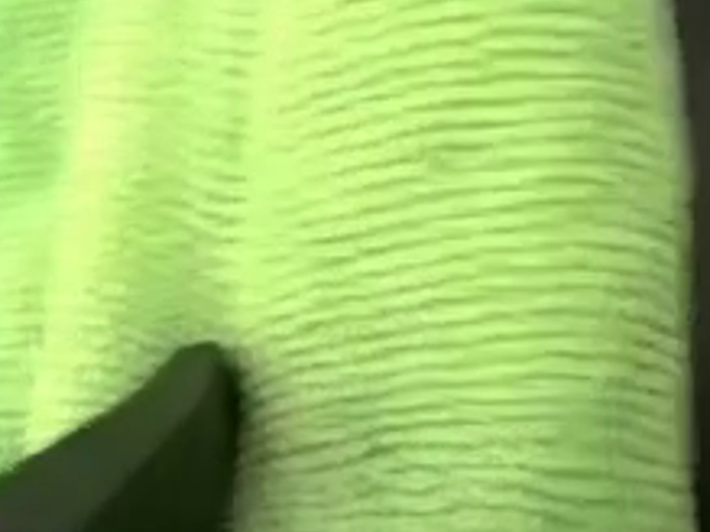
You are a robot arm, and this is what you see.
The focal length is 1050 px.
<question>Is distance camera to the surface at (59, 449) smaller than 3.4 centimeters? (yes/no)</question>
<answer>No.</answer>
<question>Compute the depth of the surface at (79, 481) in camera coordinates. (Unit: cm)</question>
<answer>Around 7.7 centimeters.</answer>
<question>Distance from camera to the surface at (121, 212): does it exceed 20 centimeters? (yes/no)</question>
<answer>No.</answer>
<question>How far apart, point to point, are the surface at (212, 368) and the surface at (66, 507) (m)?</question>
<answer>Around 0.030 meters.</answer>
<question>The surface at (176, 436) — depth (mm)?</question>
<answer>Around 87 millimeters.</answer>
